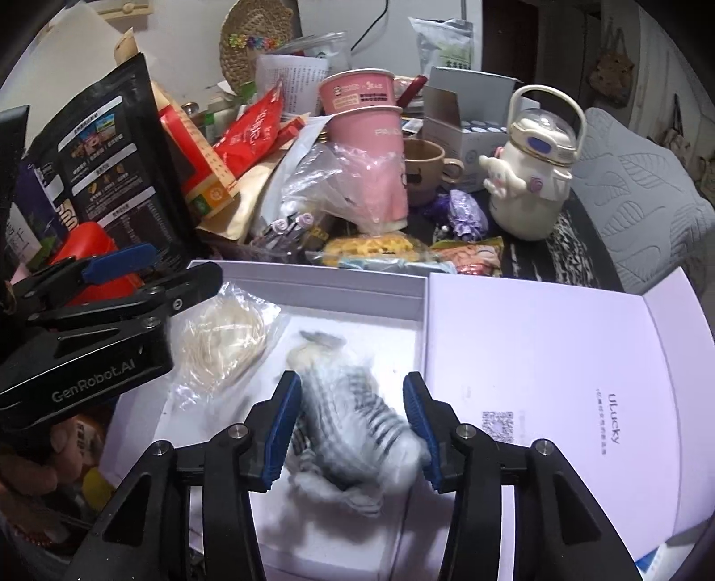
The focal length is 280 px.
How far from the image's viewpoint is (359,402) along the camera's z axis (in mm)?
109

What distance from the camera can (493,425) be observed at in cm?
12.5

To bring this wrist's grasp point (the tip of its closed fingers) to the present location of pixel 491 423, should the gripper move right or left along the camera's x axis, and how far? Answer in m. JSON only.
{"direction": "right", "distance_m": 0.075}

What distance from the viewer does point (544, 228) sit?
0.271 metres

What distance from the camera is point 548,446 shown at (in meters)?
0.062

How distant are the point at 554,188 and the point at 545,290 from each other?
14.7 cm

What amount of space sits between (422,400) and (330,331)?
0.153 metres

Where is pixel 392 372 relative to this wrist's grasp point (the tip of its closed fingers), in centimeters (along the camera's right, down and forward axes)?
(3.1, 1.9, 8.7)

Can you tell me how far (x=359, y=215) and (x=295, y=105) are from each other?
20.5cm

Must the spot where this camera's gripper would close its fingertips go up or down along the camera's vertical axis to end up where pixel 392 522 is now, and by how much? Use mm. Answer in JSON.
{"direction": "down", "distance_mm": 112}

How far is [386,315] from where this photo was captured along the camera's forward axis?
9.57 inches

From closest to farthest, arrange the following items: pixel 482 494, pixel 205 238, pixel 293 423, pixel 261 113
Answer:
pixel 482 494 → pixel 293 423 → pixel 205 238 → pixel 261 113

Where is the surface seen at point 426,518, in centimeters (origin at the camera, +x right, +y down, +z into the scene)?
(3.7, 10.7, 10.4)

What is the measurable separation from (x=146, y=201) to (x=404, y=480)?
0.289 m

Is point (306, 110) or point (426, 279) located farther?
point (306, 110)

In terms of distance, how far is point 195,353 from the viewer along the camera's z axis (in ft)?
0.737

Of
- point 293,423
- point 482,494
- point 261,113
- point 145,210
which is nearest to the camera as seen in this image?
point 482,494

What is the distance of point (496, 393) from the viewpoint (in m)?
0.136

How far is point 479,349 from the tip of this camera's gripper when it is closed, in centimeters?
8.2

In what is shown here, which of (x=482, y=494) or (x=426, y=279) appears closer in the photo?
(x=482, y=494)

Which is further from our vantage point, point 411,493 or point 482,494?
point 411,493

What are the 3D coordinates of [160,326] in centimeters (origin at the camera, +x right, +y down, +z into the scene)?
(-6.4, 0.7, 7.5)

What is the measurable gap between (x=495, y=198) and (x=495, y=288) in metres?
0.169

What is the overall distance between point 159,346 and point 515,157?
0.341m

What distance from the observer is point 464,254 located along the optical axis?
236 millimetres

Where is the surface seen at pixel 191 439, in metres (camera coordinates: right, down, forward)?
(-0.139, 0.116, 0.186)

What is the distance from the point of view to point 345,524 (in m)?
0.146
